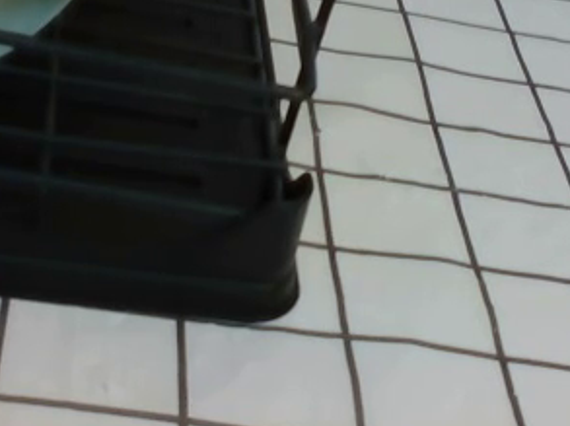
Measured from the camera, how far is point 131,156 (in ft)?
1.046

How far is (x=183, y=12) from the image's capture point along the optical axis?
15.11 inches

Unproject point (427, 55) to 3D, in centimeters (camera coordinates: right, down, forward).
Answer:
(5.3, -5.9, 44.0)

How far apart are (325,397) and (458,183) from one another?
11.5cm

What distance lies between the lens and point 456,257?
35.1 centimetres

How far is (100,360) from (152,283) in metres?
0.025

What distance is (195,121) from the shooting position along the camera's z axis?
340 millimetres

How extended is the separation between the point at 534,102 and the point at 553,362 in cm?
13.6

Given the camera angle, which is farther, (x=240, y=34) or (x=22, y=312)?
(x=240, y=34)

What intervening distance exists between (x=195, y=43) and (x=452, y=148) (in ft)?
0.307

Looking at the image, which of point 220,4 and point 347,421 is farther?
point 220,4

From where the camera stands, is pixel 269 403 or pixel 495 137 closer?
pixel 269 403

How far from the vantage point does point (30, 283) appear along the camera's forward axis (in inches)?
11.26

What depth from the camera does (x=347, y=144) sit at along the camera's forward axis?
1.253 ft

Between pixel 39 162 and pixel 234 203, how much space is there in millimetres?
53

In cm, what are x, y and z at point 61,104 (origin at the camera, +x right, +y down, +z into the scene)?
(-6.3, -3.1, 32.8)

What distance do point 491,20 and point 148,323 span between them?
239 millimetres

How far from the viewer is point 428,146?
0.395 meters

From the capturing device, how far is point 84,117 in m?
0.328

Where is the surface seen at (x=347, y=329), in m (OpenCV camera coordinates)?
(0.017, 0.031, 0.313)

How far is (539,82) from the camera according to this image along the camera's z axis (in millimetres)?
448
